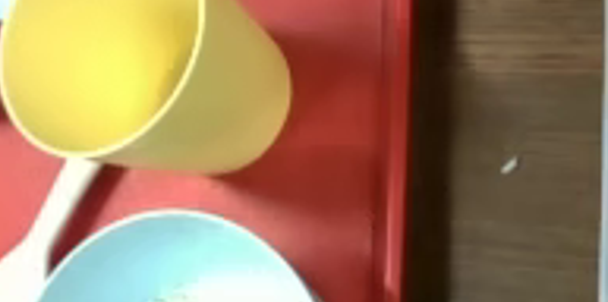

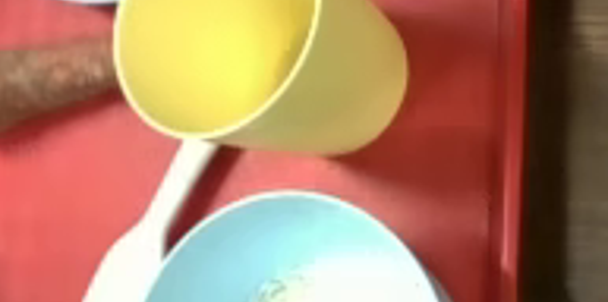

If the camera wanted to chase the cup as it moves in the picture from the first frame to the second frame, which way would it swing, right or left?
right
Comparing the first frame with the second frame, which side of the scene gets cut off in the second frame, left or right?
right
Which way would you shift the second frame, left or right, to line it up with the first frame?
left
